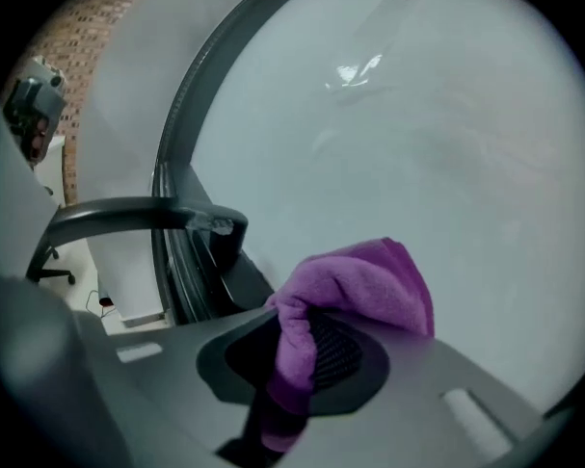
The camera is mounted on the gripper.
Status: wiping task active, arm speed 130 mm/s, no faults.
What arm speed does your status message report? 130 mm/s
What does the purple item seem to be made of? Soft, fuzzy fabric
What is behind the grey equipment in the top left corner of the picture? It is a brick wall.
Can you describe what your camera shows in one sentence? A gripper is holding a purple cloth against a large, pale, glossy surface with a dark frame, with a brick wall and the base of a wheeled chair visible at the left.
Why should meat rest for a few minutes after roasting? Resting helps the meat hold on to its juices when it is cut.
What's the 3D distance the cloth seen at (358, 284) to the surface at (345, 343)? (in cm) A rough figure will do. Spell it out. three centimetres
